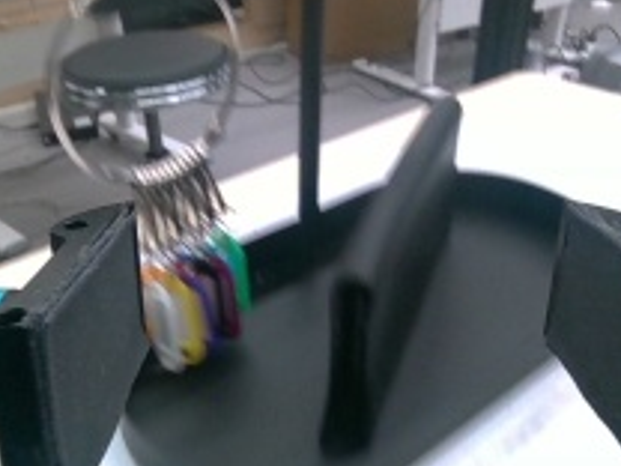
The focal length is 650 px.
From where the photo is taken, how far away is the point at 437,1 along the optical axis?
2159 millimetres

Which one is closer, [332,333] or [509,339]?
[332,333]

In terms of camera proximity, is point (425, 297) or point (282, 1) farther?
point (282, 1)

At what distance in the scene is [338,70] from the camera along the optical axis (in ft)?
8.681

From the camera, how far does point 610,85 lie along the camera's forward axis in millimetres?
1901

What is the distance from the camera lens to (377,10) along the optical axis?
8.662 ft

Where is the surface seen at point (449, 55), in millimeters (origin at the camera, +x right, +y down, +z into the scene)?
(569, -729, 2685)

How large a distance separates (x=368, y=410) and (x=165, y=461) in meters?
0.084

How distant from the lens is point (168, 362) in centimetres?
31.9

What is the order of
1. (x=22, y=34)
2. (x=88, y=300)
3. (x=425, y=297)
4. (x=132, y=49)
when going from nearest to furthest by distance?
1. (x=88, y=300)
2. (x=425, y=297)
3. (x=132, y=49)
4. (x=22, y=34)

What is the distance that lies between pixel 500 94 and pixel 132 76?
2.056ft

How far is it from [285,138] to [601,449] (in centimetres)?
184.5

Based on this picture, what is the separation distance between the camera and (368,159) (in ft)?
1.743

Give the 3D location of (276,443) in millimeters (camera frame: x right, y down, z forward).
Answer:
(-15, 93, 285)

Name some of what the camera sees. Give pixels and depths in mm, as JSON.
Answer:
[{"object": "coloured keys", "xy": [195, 291], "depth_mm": 310}]

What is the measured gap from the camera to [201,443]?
285mm

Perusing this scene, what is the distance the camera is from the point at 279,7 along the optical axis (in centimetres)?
277.9

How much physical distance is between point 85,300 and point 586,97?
26.92 inches
